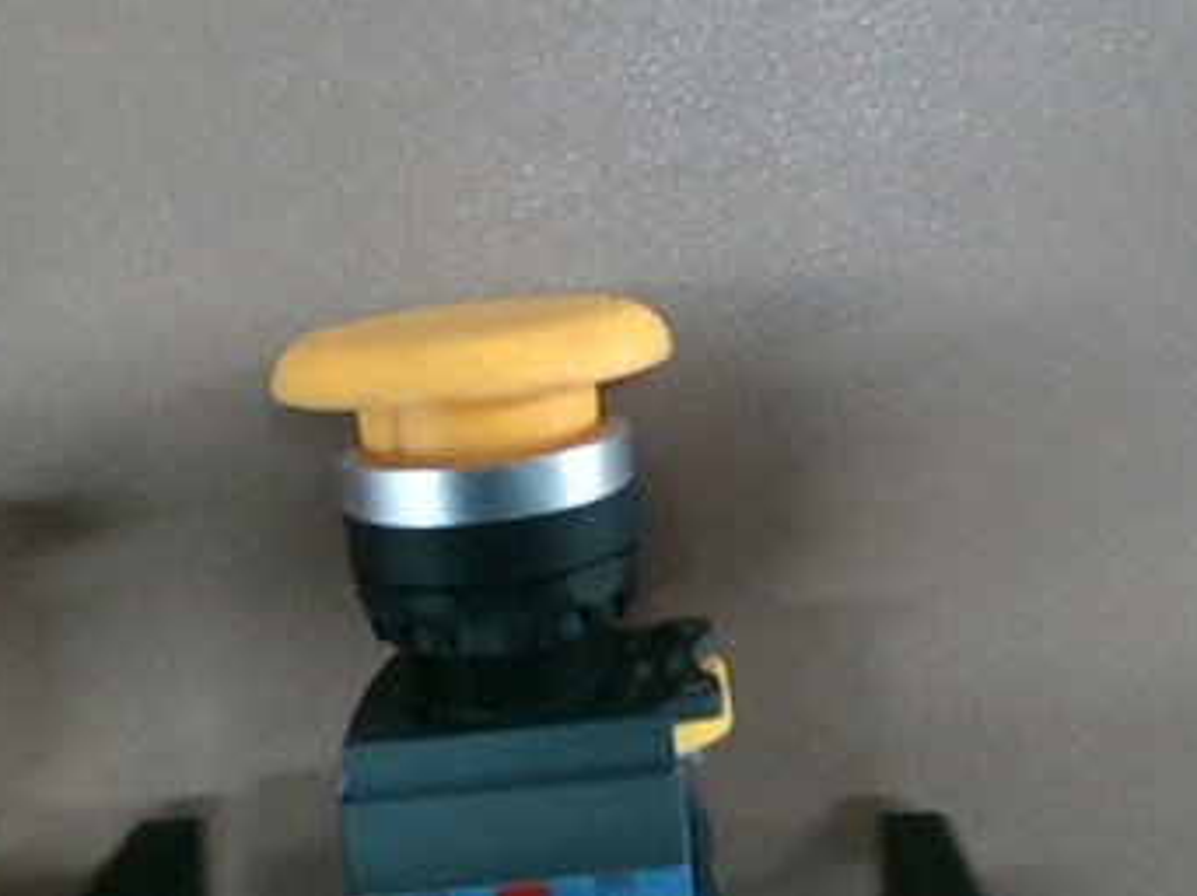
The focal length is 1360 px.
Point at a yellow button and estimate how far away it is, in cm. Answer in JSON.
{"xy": [463, 379], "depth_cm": 13.6}
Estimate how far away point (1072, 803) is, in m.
0.159
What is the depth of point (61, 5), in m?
0.152
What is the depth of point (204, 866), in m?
0.153
